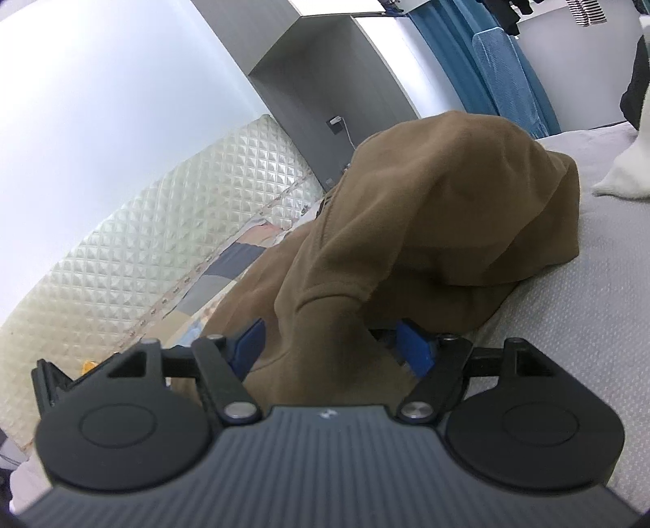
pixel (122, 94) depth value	100.0 centimetres.
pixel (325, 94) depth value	158.3 centimetres.
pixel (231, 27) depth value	115.3 centimetres.
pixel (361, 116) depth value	156.3 centimetres.
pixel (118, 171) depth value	99.5 centimetres.
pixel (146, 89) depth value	108.3 centimetres.
